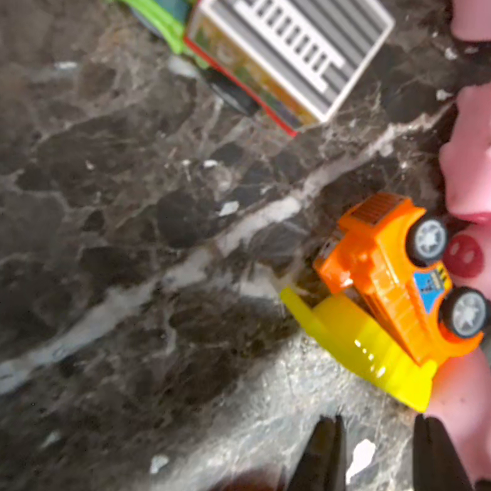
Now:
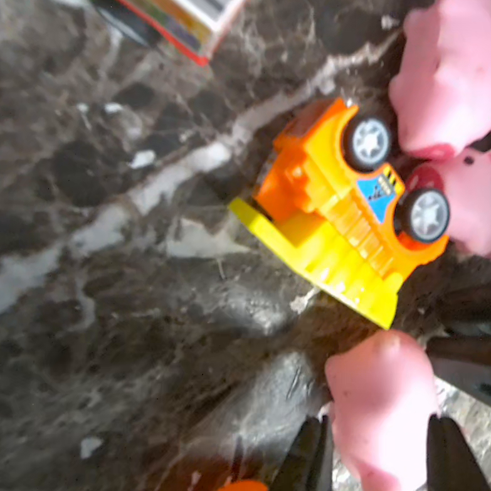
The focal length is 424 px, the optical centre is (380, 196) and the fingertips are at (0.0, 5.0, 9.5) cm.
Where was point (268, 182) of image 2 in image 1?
[331, 258]
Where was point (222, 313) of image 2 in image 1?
[280, 350]
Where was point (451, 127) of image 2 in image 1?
out of view
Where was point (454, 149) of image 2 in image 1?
out of view
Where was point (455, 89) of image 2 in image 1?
out of view
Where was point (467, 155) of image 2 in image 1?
out of view
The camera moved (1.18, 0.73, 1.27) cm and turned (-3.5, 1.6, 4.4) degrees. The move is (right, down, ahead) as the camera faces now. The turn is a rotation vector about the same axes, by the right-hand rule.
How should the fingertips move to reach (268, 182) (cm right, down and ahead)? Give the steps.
Match in image 1: (331, 258)
Lens distortion: small
With the camera's turn undone = (331, 258) rotated by (3.5, -1.6, -4.4) degrees = (323, 236)
Shift in x = 323 - 268 = 55 px
Pixels from centre = 323 - 380 = -57 px
Depth = (focal length * move right - pixels from centre * move ahead) / shift = (424 * 1.18 - (-57) * 1.27) / 55 = (500.32 - (-72.39)) / 55 = 572.71 / 55 = 10.4 cm
Right of the camera = (x - centre x) * depth / focal length = (268 - 380) * 10.4 / 424 = -2.7 cm
Down from the camera = (y - centre y) * depth / focal length = (182 - 196) * 10.4 / 424 = -0.3 cm
Offset = (right, down, depth) - fingertips = (-2.7, -0.3, 10.4) - (0.0, 5.0, 9.5) = (-2.7, -5.3, 0.9) cm
Is that point where the fingertips would close? no
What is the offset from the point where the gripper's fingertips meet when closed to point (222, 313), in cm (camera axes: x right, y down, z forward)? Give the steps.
Match in image 1: (280, 350)
Lens distortion: small
With the camera's turn undone = (280, 350) rotated by (3.5, -1.6, -4.4) degrees = (281, 330)
Shift in x = 281 - 222 = 59 px
Pixels from centre = 281 - 380 = -99 px
Depth = (focal length * move right - pixels from centre * move ahead) / shift = (424 * 1.18 - (-99) * 1.27) / 59 = (500.32 - (-125.73)) / 59 = 626.05 / 59 = 10.6 cm
Right of the camera ~ -4.0 cm
Down from the camera ~ 2.7 cm
Offset = (right, down, depth) - fingertips = (-4.0, 2.7, 10.6) - (0.0, 5.0, 9.5) = (-4.0, -2.3, 1.1) cm
Is that point where the fingertips would close? no
